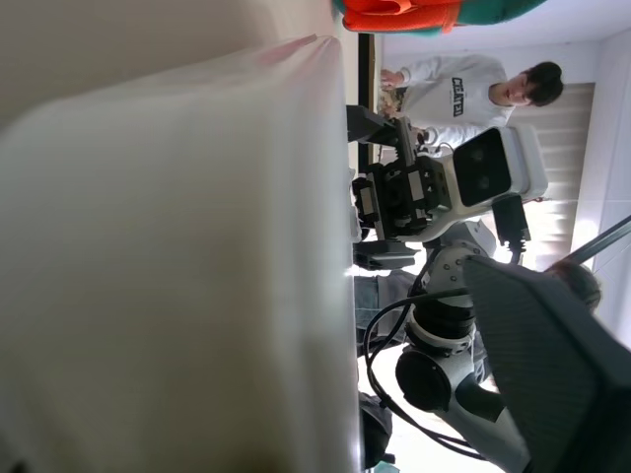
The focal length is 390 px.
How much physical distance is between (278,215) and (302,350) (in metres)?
0.029

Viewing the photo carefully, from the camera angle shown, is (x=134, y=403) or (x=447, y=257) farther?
(x=447, y=257)

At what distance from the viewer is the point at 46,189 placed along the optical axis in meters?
0.075

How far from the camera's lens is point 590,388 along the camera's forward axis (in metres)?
0.064

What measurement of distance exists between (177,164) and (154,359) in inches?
1.46

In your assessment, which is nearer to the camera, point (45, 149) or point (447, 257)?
point (45, 149)

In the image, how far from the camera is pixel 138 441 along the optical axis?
0.245ft

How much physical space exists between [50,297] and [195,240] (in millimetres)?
27

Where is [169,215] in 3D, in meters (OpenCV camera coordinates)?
(-0.027, -0.004, 0.072)

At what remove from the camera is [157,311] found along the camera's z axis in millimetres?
71

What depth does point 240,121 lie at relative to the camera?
81 millimetres

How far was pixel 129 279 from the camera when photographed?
7.0cm

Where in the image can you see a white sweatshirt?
[463,89]

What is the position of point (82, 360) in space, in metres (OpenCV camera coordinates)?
(-0.043, 0.023, 0.071)

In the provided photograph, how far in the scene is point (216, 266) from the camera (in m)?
0.074

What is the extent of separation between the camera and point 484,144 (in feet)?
0.814

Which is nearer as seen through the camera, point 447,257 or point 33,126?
point 33,126

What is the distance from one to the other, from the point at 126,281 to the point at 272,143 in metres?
0.040
